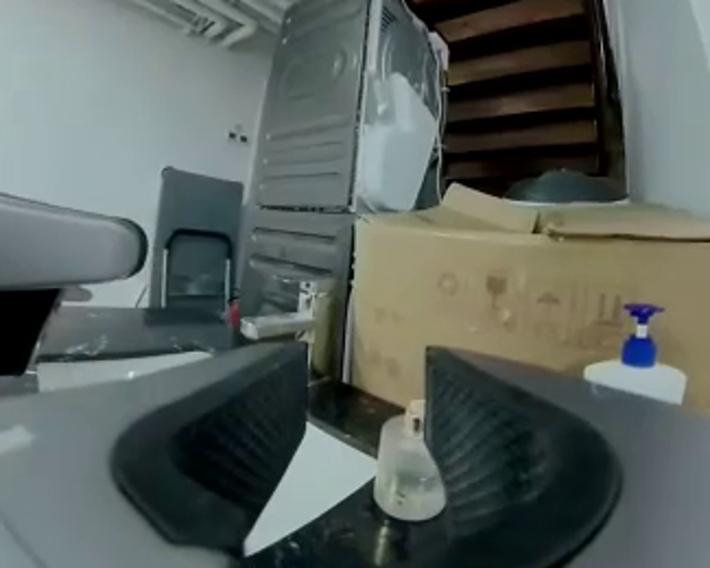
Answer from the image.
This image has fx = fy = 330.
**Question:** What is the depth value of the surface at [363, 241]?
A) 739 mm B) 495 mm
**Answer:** B

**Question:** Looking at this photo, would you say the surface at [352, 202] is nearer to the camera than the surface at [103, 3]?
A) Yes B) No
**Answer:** A

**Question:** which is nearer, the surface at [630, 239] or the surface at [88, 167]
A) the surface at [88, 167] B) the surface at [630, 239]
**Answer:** B

